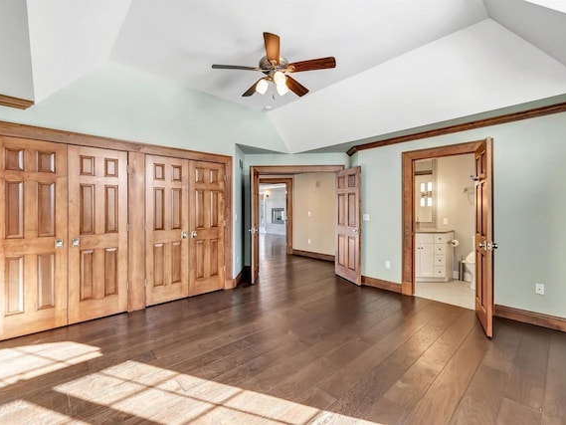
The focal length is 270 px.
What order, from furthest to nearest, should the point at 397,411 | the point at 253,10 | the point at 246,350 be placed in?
the point at 246,350 > the point at 253,10 > the point at 397,411

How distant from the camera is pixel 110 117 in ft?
10.3

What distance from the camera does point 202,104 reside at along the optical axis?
3.65 meters

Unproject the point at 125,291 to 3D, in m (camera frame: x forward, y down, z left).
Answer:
(3.35, 0.99, 1.98)

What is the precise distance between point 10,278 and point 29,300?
0.94 ft

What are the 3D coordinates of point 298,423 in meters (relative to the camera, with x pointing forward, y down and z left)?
(1.65, 1.28, -0.09)

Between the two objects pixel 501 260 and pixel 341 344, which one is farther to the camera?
pixel 501 260

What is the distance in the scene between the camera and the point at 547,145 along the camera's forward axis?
3102mm

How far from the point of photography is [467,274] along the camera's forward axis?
4.89 metres

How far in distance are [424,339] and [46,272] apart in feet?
13.0

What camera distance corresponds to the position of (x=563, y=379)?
212 cm

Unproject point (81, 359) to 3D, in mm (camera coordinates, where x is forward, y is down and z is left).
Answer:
(2300, 1275, 1753)

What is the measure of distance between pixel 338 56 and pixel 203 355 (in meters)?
3.20

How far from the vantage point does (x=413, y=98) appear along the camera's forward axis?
329cm

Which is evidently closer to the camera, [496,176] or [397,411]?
[397,411]

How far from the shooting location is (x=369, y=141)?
14.8 ft

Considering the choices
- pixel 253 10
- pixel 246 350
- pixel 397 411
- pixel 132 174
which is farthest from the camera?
pixel 132 174

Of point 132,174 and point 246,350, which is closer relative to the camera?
point 246,350

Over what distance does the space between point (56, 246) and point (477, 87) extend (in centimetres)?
480

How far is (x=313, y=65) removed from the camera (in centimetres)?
239

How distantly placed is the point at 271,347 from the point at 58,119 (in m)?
3.22

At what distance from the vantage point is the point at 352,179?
4.86 m

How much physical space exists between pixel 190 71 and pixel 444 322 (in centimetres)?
406
